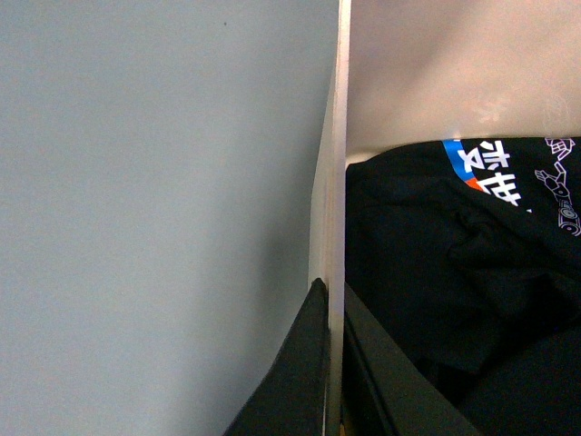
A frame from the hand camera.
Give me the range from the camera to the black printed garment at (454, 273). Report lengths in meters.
It's roughly 0.29 meters from the lens.
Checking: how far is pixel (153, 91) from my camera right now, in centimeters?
Roughly 39 centimeters.
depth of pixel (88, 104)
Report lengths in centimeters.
It's roughly 39 centimeters from the lens.
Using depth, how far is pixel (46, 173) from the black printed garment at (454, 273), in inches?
Looks like 16 inches.
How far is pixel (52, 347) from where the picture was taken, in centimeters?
It's roughly 35 centimeters from the lens.
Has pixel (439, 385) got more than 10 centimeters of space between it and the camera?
Yes.
